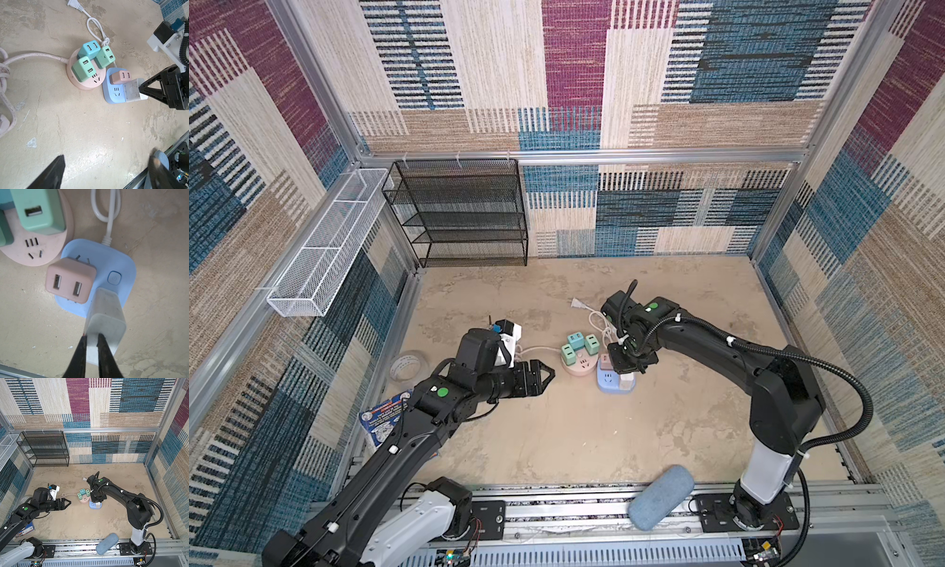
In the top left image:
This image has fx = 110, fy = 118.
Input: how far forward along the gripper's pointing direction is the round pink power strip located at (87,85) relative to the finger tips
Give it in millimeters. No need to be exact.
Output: That'd be 183 millimetres.
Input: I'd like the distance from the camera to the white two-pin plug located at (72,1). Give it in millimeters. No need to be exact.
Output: Roughly 323 millimetres.
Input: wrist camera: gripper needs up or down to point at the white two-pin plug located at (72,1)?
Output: In the picture, up.
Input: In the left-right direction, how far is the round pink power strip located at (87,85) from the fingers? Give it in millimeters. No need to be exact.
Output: Something like 44 millimetres to the left.
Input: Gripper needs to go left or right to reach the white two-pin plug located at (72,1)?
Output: It's left for the white two-pin plug located at (72,1).
